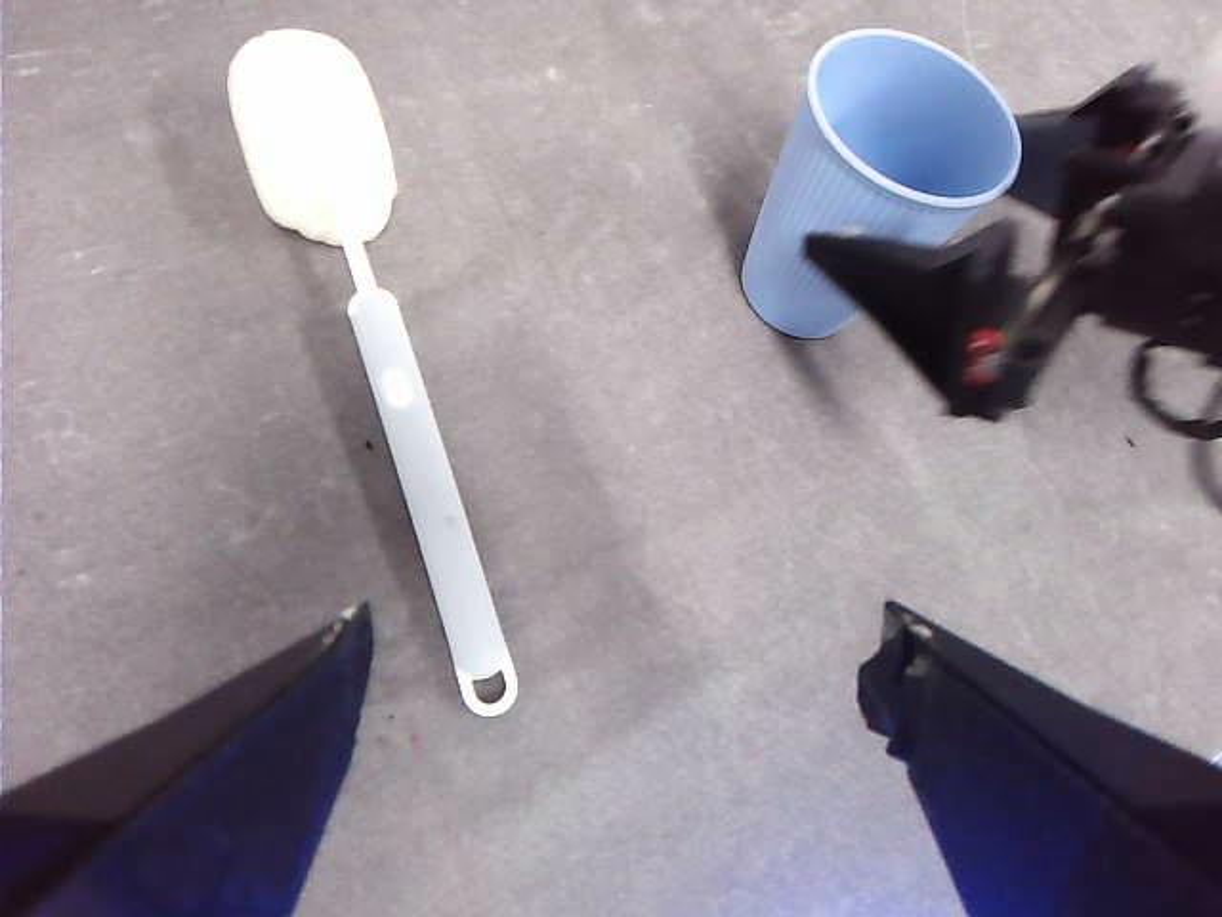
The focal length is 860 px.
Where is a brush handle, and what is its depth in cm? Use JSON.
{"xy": [417, 449], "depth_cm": 31.6}
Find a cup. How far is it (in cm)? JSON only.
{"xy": [902, 144], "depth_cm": 35.7}
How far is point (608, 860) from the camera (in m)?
0.29
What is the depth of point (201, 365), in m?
0.33
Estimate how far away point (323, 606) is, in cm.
30.2
